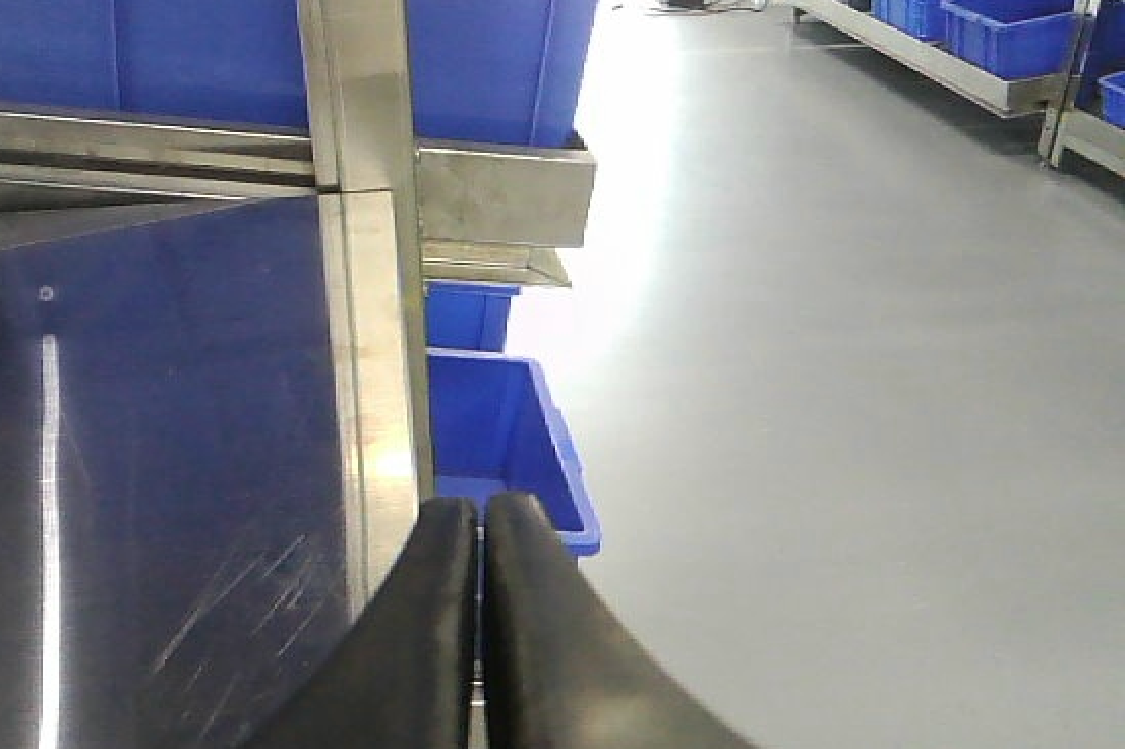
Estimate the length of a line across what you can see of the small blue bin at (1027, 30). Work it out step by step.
Real size ≈ 35.9 cm
Edge pixels: (946, 44), (1073, 23)
Apparent size = √((1073 - 946)² + (44 - 23)²) = 129 px
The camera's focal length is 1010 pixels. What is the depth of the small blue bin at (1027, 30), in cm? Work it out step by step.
Distance from the camera = focal length × real size / apparent size = 1010 × 35.9 / 129 = 281.1 cm
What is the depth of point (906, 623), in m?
1.343
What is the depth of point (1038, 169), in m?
2.815
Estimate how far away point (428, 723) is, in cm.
7.2
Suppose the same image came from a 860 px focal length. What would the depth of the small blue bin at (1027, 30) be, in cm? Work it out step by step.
Distance from the camera = focal length × real size / apparent size = 860 × 35.9 / 129 = 239.3 cm
